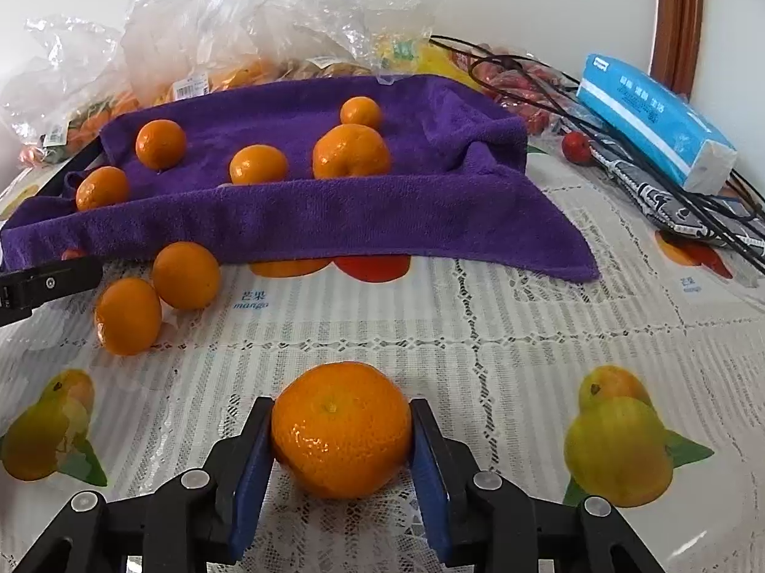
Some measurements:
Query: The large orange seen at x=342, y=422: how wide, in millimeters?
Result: 39
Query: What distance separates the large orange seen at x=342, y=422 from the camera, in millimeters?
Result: 98
